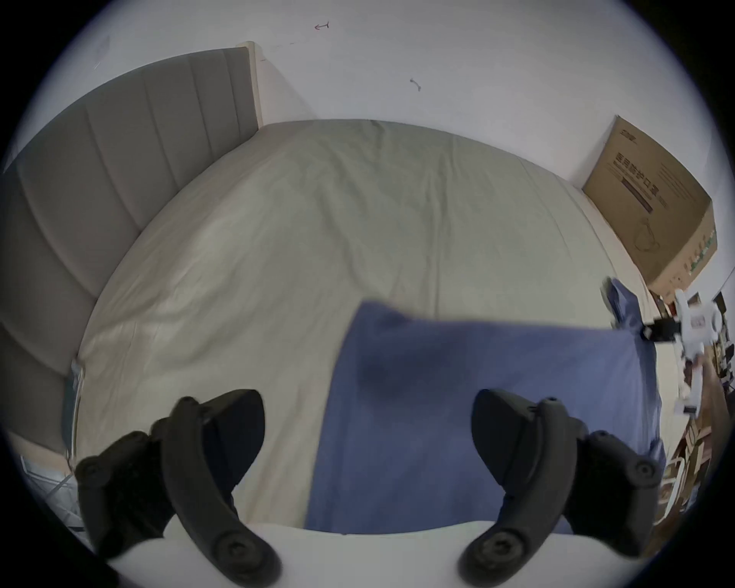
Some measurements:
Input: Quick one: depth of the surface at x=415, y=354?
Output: Roughly 18.6 centimetres
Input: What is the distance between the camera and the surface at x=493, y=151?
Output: Roughly 57.6 centimetres
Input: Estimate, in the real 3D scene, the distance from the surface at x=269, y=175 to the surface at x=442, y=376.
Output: Roughly 43.2 centimetres
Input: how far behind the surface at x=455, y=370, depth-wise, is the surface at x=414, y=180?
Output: Roughly 17.8 centimetres
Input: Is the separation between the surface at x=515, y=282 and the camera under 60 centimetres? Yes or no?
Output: Yes
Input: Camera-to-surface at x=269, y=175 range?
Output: Roughly 35.1 centimetres
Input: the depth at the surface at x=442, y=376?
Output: Roughly 17.6 centimetres
